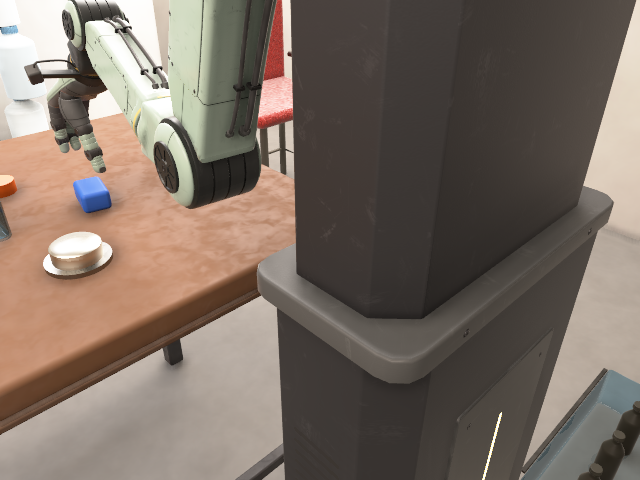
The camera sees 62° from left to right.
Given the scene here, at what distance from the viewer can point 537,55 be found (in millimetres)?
259

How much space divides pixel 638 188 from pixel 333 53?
104.49 inches

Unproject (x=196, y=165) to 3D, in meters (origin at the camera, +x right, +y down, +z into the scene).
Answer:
(-0.125, -0.075, 0.543)

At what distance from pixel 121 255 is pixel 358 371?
0.667 m

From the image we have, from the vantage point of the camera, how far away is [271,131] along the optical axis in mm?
3763

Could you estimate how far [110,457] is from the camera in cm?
151.7

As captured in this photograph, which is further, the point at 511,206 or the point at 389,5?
the point at 511,206

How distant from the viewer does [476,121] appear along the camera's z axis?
243 mm

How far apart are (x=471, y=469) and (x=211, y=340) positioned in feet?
5.328

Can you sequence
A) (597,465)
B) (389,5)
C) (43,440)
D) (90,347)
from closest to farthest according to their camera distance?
(389,5), (90,347), (597,465), (43,440)

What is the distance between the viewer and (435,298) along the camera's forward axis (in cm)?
28.4

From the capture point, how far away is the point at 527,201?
1.056ft

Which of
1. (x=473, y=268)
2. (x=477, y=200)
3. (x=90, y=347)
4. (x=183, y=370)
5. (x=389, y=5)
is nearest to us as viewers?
(x=389, y=5)

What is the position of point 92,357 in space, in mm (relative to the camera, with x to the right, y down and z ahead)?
(-290, 150, 684)

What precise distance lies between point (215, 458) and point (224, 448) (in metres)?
0.039

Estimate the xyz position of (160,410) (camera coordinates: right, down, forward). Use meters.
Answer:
(-0.493, 0.527, 1.660)

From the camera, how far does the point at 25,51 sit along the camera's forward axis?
281.1 cm

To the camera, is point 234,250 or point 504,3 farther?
point 234,250

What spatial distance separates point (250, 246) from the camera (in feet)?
2.883

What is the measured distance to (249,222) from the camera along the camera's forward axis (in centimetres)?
94.6

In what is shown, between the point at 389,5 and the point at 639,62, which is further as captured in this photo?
the point at 639,62

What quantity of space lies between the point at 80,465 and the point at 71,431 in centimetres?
13.4

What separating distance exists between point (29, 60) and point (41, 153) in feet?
6.612
